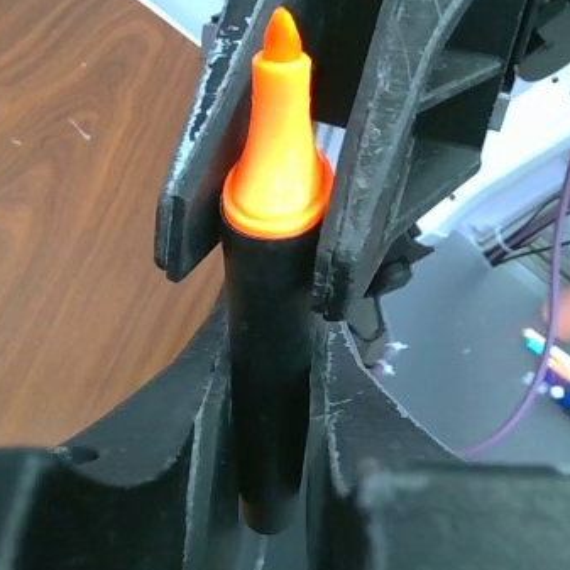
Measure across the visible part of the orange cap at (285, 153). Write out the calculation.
Actual span ≈ 2.5 cm
Edge pixels: (266, 237), (308, 56)
Apparent span = sqrt((308 - 266)^2 + (237 - 56)^2) = 186 px
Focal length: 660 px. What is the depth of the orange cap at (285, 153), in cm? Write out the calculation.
Depth = focal length * actual span / apparent span = 660 * 2.5 / 186 = 8.9 cm
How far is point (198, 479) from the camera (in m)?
0.08
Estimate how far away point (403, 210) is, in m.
0.13
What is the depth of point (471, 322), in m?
0.79
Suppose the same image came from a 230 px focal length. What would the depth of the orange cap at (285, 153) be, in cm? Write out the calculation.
Depth = focal length * actual span / apparent span = 230 * 2.5 / 186 = 3.1 cm
